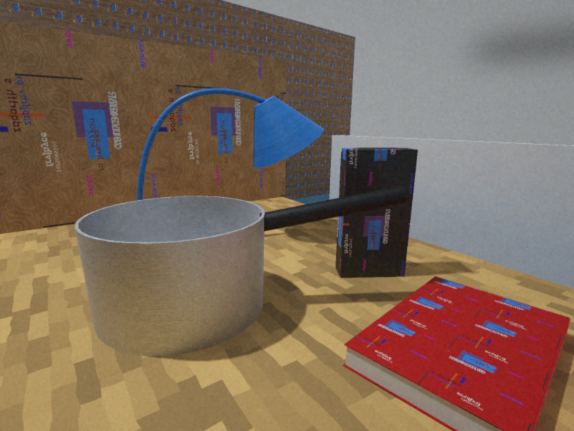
Q: 20 cm — is the pot @ [188, 274] closer than that to the camera? Reply YES or NO.
A: NO.
Q: The box @ [379, 229] and the surface at [521, 403]: which is further from the camera?
A: The box @ [379, 229].
Q: Which object lies further away from the lens, the surface at [213, 334] or the surface at [347, 220]?
A: The surface at [347, 220].
Q: between the surface at [470, 235] and the surface at [29, 108] which is further from camera
A: The surface at [470, 235].
Q: How far away from the viewer does the surface at [123, 309] sit? (in centimetres) No need to be exact.
A: Around 31 cm.
Q: What distance separates the surface at [212, 180] from the camera? (in centimetres) No need to be exact.
A: Around 90 cm.
